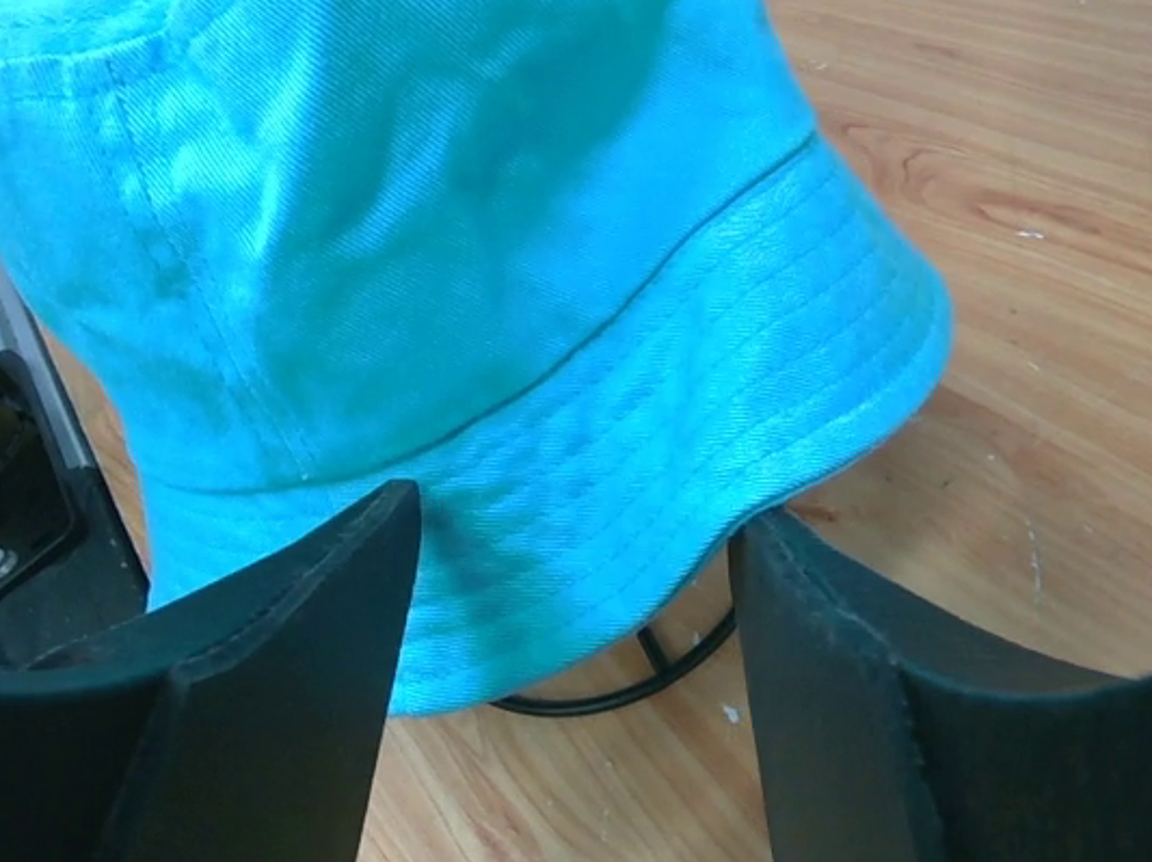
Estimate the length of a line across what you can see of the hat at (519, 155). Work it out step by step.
True size ≈ 14.8 cm
Endpoints: (78, 356), (775, 40)
Size in the image = sqrt((775 - 78)^2 + (356 - 40)^2) = 765 px
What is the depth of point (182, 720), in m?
0.068
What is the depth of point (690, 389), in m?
0.153
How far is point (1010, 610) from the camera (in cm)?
24.6
